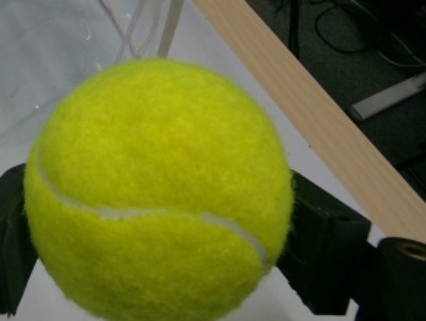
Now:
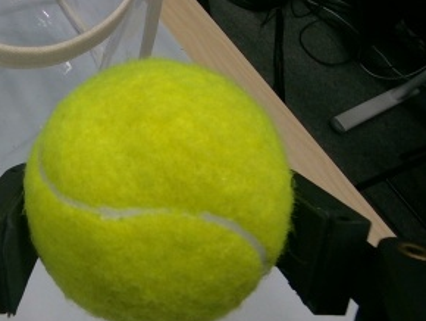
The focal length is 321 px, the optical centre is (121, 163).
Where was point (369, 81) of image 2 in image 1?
[388, 69]
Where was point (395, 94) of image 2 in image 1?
[416, 83]
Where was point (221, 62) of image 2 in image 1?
[245, 32]
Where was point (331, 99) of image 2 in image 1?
[348, 87]
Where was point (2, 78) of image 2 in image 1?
[20, 43]
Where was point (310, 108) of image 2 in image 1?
hidden
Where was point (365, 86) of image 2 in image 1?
[383, 74]
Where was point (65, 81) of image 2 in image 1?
[85, 47]
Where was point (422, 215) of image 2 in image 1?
out of view
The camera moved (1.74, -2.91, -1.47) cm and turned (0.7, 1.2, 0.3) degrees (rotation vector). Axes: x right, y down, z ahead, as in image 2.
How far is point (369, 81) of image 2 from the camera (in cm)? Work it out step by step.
Match in image 1: (388, 69)
Lens distortion: small
With the camera's turn undone = (388, 69) rotated by (-0.7, -1.2, -0.3) degrees = (375, 73)
Shift in y = 73 - 81 = -8 px, too small to triangulate
Estimated depth ≈ 142.4 cm
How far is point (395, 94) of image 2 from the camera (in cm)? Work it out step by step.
Match in image 1: (416, 83)
Lens distortion: small
With the camera's turn undone = (416, 83) rotated by (-0.7, -1.2, -0.3) degrees = (403, 87)
Shift in x = 403 - 395 = 8 px, too small to triangulate
Estimated depth ≈ 134.4 cm
